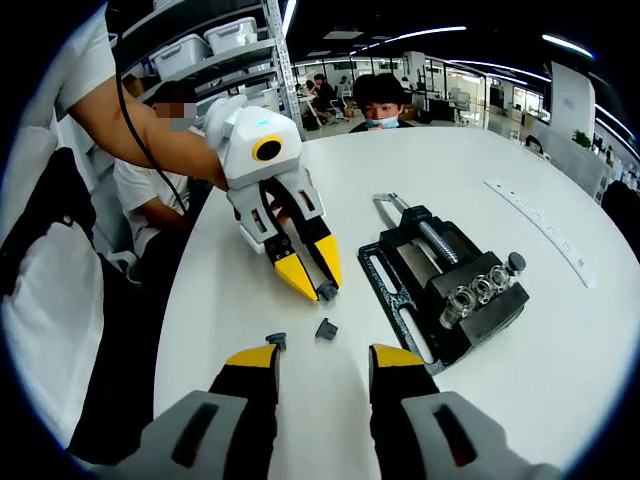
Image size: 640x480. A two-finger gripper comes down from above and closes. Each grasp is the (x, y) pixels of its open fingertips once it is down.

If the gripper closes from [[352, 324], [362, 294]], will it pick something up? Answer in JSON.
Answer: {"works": false, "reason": "misses"}

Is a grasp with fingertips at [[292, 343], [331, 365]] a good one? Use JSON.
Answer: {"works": false, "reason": "misses"}

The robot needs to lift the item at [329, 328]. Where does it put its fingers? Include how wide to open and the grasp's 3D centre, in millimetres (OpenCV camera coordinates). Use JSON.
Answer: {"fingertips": [[303, 341], [350, 325]], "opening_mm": 42, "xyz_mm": [3, 73, 168]}

